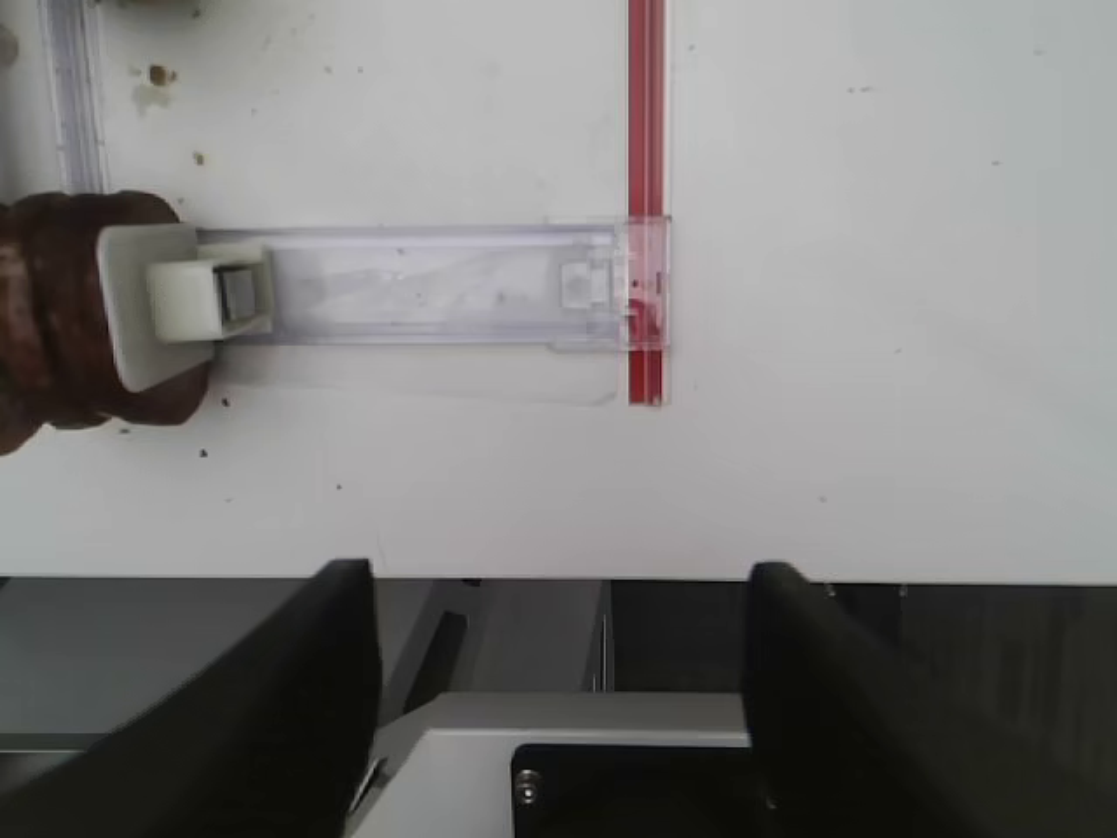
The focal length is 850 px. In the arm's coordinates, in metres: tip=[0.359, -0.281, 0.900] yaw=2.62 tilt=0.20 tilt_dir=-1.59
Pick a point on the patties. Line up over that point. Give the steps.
Patties: pixel (53, 315)
Where the gripper would land: (604, 406)
Error right in the picture ≈ -0.129 m
Error up in the picture ≈ 0.032 m
Picture right, in the arm's axes = (cos(yaw), sin(yaw)) = (cos(2.62), sin(2.62)) = (-0.867, 0.498)
Picture up, in the arm's axes = (-sin(yaw), cos(yaw)) = (-0.498, -0.867)
Move = error right · picture right + error up · picture up = -0.129 · (-0.867, 0.498) + 0.032 · (-0.498, -0.867) = (0.096, -0.092) m
Target = tip + move = (0.359, -0.281) + (0.096, -0.092) = (0.455, -0.373) m
Distance to move = √(0.096² + (-0.092)²) = 0.133 m
Lined up before the move (within 0.02 m)? 0.133 ≥ 0.02, so no
